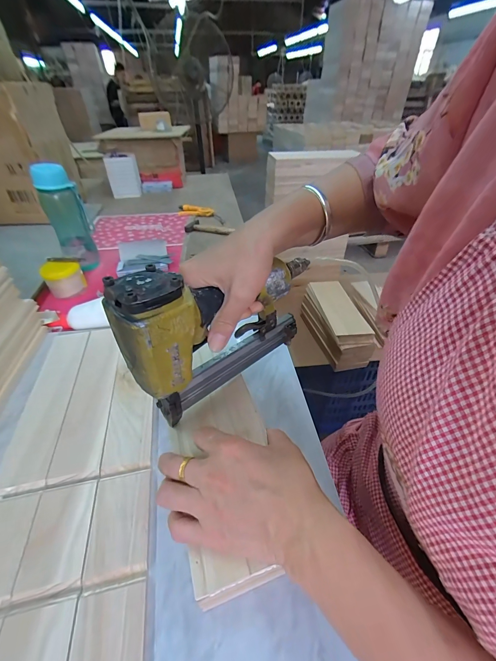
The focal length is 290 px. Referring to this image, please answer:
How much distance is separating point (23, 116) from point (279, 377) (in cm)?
120.1

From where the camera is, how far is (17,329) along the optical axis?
1.532 ft

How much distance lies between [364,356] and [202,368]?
2.006ft

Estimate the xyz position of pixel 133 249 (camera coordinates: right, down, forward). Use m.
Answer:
(-0.312, -0.219, 0.789)

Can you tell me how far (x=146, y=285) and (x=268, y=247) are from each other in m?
0.115

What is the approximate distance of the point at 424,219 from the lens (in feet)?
0.685

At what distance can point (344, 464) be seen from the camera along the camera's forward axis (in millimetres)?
401

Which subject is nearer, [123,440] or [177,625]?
[177,625]

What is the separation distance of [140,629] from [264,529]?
0.149 meters

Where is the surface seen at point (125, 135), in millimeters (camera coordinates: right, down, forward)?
(-517, -823, 1220)

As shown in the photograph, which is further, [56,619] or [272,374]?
[272,374]

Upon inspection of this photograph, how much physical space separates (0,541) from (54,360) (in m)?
0.258

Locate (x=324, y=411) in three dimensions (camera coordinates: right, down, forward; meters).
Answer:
(0.276, 0.292, 1.050)

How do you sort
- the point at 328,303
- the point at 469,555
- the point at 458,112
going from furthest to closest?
the point at 328,303
the point at 458,112
the point at 469,555

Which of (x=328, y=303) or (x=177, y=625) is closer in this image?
(x=177, y=625)

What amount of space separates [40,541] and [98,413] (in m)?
0.150

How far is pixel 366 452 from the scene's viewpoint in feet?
1.215

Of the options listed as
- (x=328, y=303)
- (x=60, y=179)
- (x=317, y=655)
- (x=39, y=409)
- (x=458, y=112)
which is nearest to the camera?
(x=458, y=112)

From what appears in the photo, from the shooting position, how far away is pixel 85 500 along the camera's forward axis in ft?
1.030

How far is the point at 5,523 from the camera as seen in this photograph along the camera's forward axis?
29.7cm

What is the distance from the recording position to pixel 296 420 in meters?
0.399

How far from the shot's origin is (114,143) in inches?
47.38

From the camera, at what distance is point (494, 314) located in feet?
0.484
